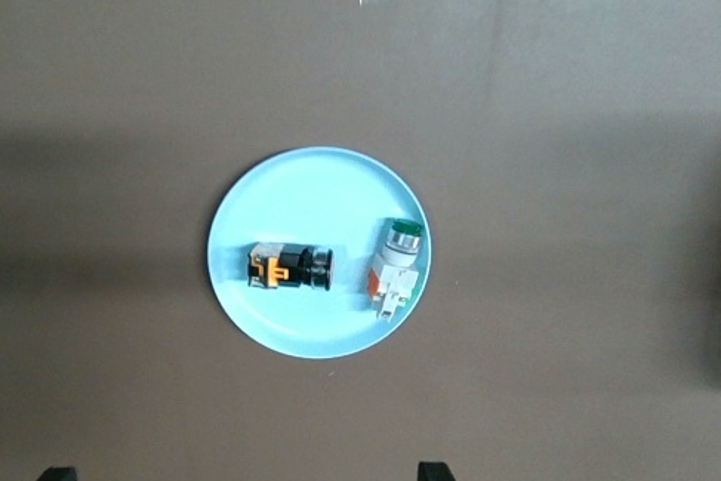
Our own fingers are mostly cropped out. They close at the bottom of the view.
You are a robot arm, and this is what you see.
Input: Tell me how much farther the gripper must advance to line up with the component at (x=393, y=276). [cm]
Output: 29.9 cm
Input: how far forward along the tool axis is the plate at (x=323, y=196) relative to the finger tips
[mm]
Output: 318 mm
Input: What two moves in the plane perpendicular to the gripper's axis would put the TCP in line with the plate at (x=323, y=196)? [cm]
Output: right: 3.9 cm, then up: 8.8 cm
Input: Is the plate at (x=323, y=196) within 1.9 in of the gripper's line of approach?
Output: no
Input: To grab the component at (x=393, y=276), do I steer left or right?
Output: right
